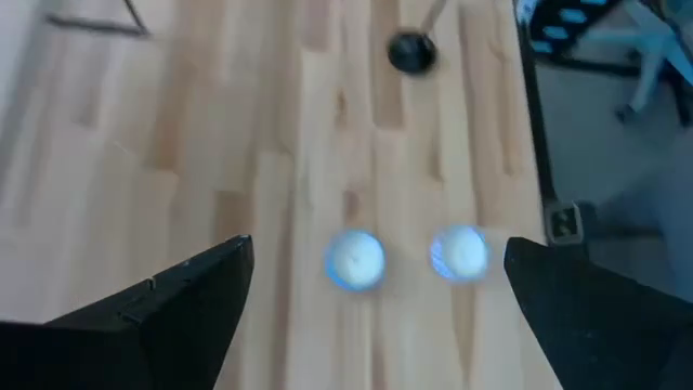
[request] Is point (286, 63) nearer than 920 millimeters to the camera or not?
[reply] Yes
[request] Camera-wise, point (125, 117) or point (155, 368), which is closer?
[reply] Point (155, 368)
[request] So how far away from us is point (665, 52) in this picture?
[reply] Approximately 1633 millimeters
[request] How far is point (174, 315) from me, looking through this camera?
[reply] Approximately 68 millimeters
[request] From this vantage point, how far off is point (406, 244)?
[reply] Approximately 412 millimeters
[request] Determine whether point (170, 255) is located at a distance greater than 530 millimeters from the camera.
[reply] No
